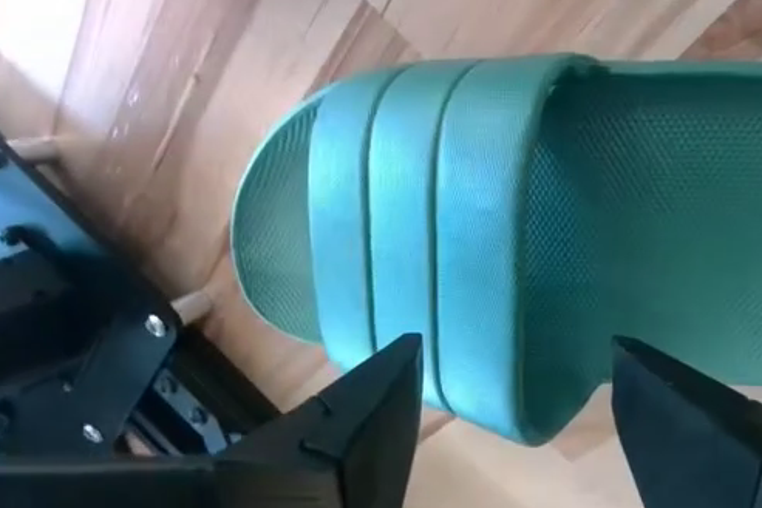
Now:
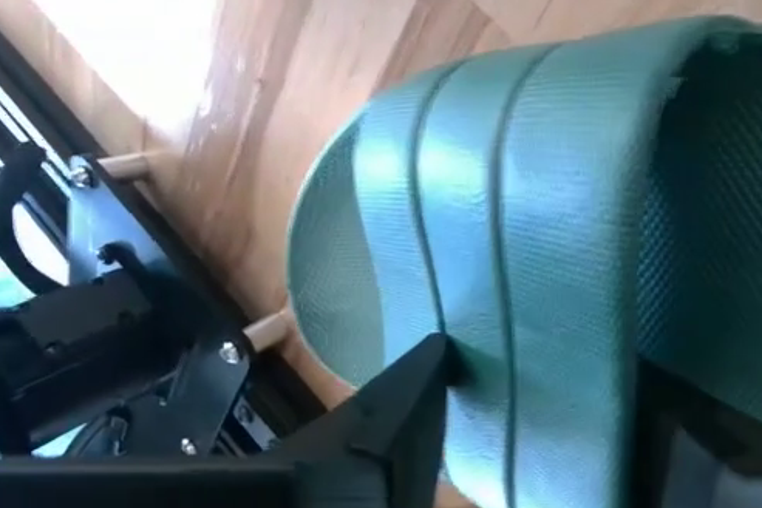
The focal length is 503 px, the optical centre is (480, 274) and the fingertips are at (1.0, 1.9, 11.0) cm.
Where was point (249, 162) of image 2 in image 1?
[179, 149]
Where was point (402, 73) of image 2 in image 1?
[334, 78]
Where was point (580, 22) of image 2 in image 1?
[476, 50]
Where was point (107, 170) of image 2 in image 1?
[17, 152]
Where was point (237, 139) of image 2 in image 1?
[167, 127]
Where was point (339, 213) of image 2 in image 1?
[284, 186]
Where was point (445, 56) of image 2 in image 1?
[372, 67]
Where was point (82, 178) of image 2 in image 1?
out of view
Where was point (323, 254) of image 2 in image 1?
[272, 223]
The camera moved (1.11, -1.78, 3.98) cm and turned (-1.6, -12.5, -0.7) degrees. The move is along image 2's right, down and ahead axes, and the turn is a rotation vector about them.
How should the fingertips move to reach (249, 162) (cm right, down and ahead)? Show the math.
In image 1: (179, 149)
Lens distortion: small
Without the rotation = (179, 149) rotated by (1.6, 12.5, 0.7) degrees = (313, 144)
Shift in x = 313 - 249 = 64 px
Pixels from centre = 313 - 480 = -167 px
Depth = (focal length · move right - pixels from centre · move ahead) / shift = (503 · 1.11 - (-167) · 3.98) / 64 = (558.33 - (-664.66)) / 64 = 1222.99 / 64 = 19.1 cm
Right of the camera = (x - centre x) · depth / focal length = (249 - 480) · 19.1 / 503 = -8.8 cm
Down from the camera = (y - centre y) · depth / focal length = (162 - 274) · 19.1 / 503 = -4.3 cm
From the fingertips = (right, down, depth) - fingertips = (-8.8, -4.3, 19.1) - (1.0, 1.9, 11.0) = (-9.8, -6.2, 8.1) cm
Between the fingers? no
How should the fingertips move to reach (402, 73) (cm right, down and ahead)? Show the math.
In image 1: (334, 78)
Lens distortion: small
Without the rotation = (334, 78) rotated by (1.6, 12.5, 0.7) degrees = (449, 68)
Shift in x = 449 - 402 = 47 px
Pixels from centre = 449 - 480 = -31 px
Depth = (focal length · move right - pixels from centre · move ahead) / shift = (503 · 1.11 - (-31) · 3.98) / 47 = (558.33 - (-123.38)) / 47 = 681.71 / 47 = 14.5 cm
Right of the camera = (x - centre x) · depth / focal length = (402 - 480) · 14.5 / 503 = -2.2 cm
Down from the camera = (y - centre y) · depth / focal length = (73 - 274) · 14.5 / 503 = -5.8 cm
From the fingertips = (right, down, depth) - fingertips = (-2.2, -5.8, 14.5) - (1.0, 1.9, 11.0) = (-3.2, -7.7, 3.5) cm
Between the fingers? no
